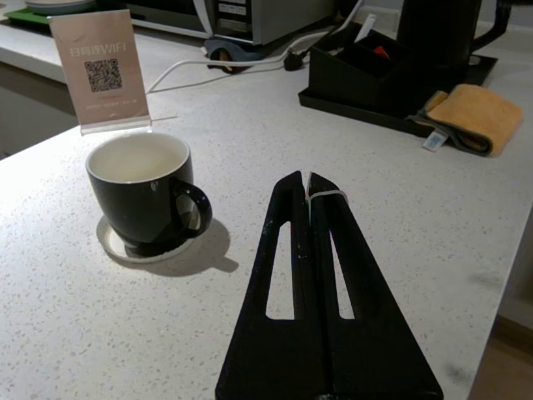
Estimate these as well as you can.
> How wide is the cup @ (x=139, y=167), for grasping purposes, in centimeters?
8.4 centimeters
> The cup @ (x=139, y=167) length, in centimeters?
11.9 centimeters
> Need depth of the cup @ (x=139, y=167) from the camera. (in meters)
0.415 meters
